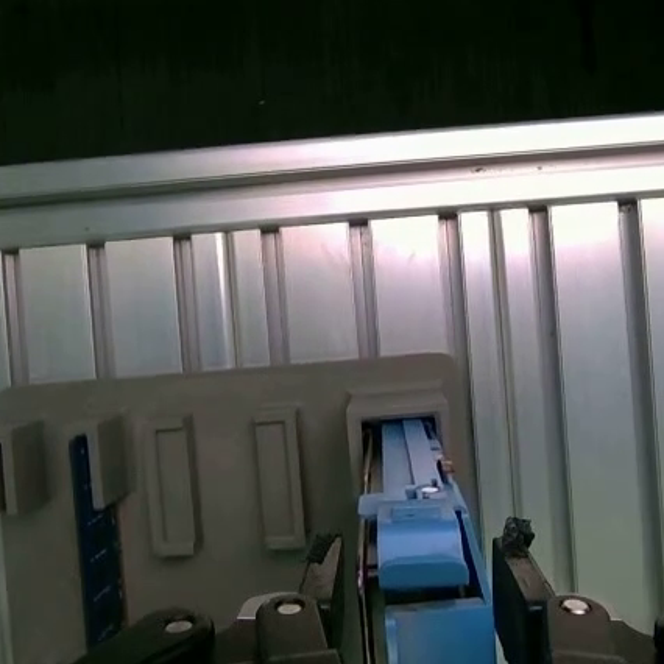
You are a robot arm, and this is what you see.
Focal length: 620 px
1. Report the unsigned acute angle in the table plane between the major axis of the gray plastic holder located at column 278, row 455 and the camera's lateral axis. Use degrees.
86
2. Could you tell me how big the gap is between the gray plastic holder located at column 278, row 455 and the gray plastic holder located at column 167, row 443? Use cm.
2.6
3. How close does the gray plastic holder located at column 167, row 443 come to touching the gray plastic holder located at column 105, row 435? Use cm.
0.9
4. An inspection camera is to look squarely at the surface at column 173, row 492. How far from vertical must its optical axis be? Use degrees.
4
